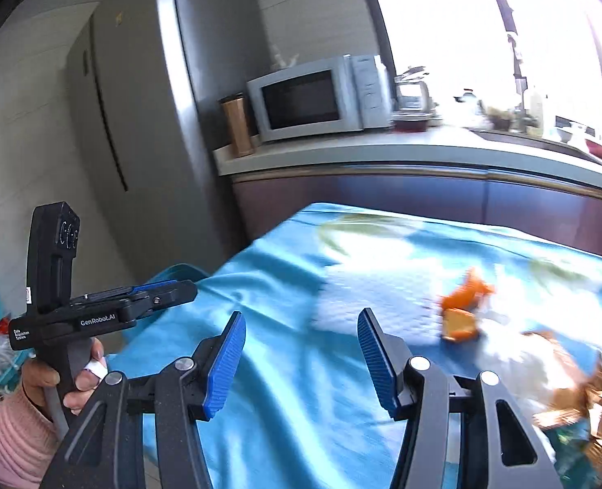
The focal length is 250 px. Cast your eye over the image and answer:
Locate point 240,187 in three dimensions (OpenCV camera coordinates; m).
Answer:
(-0.178, -0.168, 0.717)

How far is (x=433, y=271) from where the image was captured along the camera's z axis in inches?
7.63

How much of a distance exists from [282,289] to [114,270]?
1.371 m

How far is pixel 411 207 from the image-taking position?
54.2 cm

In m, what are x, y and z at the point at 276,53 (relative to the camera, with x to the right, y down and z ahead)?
(-0.096, -0.766, 0.786)

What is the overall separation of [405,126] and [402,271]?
2.036 feet

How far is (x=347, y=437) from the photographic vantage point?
13.0cm

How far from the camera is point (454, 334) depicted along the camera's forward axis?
0.539ft

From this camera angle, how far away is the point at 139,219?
0.885 m

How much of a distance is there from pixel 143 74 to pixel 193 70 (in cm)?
16.0

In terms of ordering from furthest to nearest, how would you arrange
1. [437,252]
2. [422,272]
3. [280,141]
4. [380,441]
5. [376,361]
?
1. [280,141]
2. [437,252]
3. [422,272]
4. [380,441]
5. [376,361]

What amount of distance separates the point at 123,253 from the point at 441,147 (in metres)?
1.498

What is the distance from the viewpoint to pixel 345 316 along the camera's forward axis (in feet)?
0.692

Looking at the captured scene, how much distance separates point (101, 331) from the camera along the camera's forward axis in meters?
0.122

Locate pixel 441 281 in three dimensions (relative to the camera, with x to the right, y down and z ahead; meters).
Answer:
(0.149, 0.037, 0.235)

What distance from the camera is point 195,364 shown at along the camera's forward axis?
0.070 m

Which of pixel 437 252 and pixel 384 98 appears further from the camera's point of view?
pixel 384 98

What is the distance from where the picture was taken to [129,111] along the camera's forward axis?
59.9 cm

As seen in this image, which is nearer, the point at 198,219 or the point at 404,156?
the point at 404,156

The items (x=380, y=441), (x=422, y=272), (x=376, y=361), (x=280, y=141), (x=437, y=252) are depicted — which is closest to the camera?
(x=376, y=361)

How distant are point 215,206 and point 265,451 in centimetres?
68.3

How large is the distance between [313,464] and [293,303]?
0.535 feet

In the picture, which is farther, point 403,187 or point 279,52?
point 279,52
